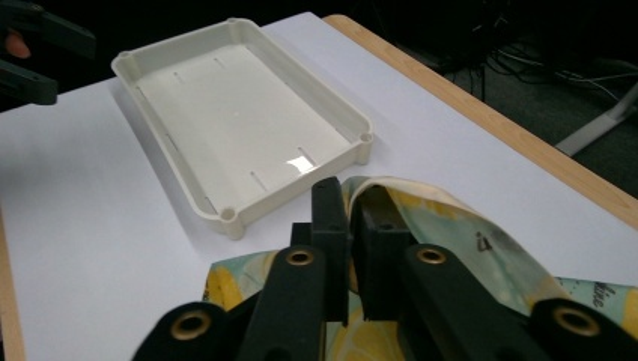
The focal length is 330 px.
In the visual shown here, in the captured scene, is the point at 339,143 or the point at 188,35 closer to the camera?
the point at 339,143

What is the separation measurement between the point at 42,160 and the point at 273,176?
0.897 feet

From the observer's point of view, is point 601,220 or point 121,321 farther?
point 601,220

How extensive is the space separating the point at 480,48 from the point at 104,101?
1.691m

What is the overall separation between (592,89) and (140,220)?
1.978m

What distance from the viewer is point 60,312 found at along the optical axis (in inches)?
10.98

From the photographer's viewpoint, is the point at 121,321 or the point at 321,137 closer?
the point at 121,321

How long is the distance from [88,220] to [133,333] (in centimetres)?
13.5

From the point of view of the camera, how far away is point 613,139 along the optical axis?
4.421 feet

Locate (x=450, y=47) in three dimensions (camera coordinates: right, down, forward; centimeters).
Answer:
(64.6, -65.1, 159.4)

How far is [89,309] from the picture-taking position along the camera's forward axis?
280 millimetres

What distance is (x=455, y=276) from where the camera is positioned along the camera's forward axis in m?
0.062

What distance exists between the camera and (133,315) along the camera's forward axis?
27.6cm

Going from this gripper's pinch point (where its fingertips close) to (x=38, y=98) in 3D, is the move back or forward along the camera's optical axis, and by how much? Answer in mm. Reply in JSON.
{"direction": "forward", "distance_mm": 128}

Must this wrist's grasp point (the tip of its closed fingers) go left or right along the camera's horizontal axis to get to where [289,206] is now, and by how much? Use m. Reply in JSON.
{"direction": "left", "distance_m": 0.039}

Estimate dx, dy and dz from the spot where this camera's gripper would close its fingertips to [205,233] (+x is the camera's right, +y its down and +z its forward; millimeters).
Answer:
(-121, 47, 211)

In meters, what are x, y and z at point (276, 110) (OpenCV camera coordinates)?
(-0.056, -0.091, 0.428)

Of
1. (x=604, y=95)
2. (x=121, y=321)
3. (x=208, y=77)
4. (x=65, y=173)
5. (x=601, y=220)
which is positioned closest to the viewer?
(x=121, y=321)

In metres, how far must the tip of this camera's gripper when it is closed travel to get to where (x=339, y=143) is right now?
0.283

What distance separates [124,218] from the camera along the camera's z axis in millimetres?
333

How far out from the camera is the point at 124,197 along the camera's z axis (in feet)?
1.141

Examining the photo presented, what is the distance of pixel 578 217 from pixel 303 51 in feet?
1.380

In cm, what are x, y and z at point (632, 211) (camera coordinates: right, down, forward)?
(33.8, 3.3, 35.0)

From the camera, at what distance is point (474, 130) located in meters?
0.410

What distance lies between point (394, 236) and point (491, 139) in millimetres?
386

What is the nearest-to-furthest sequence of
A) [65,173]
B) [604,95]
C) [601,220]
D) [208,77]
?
[601,220], [65,173], [208,77], [604,95]

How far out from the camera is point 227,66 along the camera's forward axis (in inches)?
19.20
